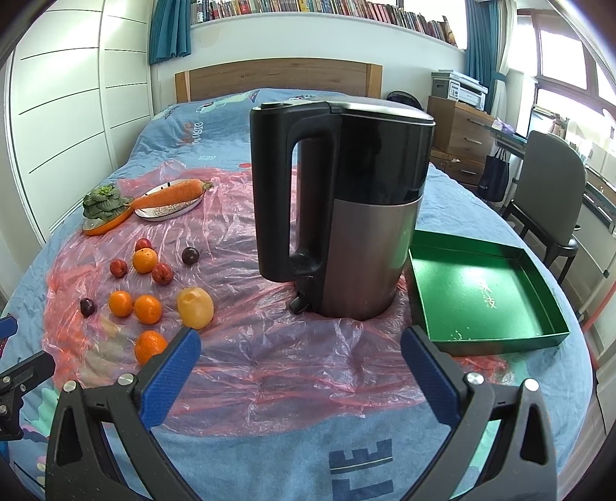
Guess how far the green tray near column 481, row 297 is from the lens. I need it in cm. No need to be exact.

around 29 cm

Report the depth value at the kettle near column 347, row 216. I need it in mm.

around 197 mm

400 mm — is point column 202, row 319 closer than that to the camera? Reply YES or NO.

YES

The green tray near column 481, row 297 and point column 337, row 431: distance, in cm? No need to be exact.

around 29 cm

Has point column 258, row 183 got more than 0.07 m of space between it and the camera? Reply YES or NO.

YES

